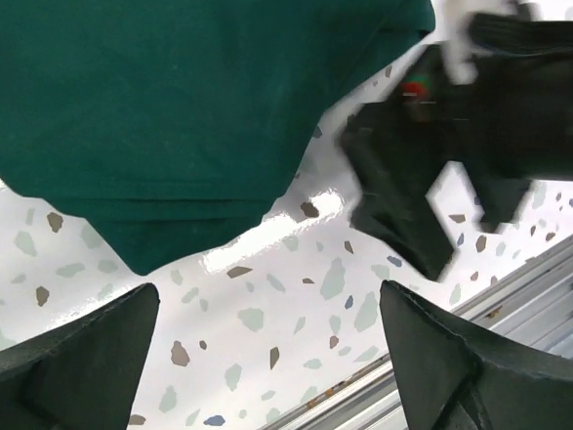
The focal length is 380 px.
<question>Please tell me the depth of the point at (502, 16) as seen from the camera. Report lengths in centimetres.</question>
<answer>15.4</answer>
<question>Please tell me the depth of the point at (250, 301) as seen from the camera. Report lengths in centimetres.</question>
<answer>28.4</answer>
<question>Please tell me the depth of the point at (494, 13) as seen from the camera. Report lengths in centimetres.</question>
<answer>15.2</answer>
